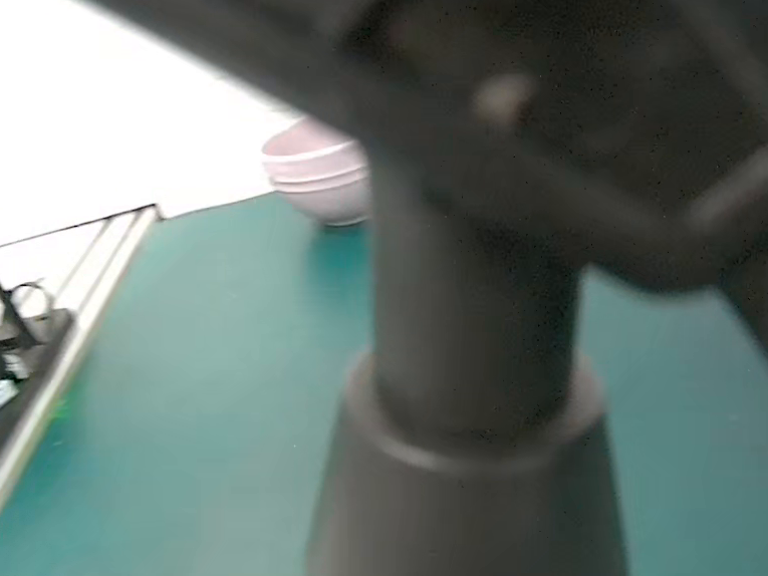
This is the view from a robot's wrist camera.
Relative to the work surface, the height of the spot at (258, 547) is 0.0cm.
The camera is 19.1cm above the work surface.
